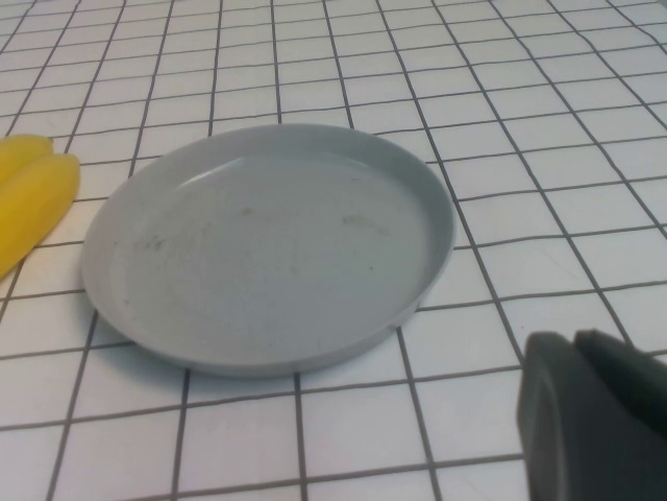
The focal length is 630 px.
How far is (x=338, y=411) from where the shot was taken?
26.2 centimetres

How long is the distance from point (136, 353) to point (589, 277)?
220 millimetres

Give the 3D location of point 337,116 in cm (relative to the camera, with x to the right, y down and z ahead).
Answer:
(0.4, -10.4, 44.7)

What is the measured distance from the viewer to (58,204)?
36.2 cm

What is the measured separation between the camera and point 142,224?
1.172 ft

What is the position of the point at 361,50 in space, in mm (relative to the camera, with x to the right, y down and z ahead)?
(24, -176, 525)

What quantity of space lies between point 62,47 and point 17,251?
1.025ft

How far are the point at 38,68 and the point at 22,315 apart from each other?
1.003ft

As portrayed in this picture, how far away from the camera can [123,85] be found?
50.4 cm

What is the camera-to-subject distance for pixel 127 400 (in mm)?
275

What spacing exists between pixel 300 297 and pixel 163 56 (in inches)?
12.84

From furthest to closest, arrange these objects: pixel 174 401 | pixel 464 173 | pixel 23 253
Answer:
pixel 464 173 → pixel 23 253 → pixel 174 401

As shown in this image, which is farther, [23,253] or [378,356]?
[23,253]

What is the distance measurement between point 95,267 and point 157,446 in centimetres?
10.6

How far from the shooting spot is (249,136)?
0.401 meters

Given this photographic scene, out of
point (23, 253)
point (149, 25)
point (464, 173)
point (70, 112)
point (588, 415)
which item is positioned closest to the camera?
point (588, 415)

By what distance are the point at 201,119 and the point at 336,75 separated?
11.3 cm

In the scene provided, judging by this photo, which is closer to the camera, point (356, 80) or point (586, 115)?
point (586, 115)

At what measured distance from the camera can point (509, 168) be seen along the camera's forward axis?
38.6 centimetres

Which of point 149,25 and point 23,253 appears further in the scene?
point 149,25

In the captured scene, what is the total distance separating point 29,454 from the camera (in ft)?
0.849

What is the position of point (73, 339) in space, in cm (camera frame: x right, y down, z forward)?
(-12.3, 3.6, 30.5)

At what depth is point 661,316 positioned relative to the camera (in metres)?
0.288
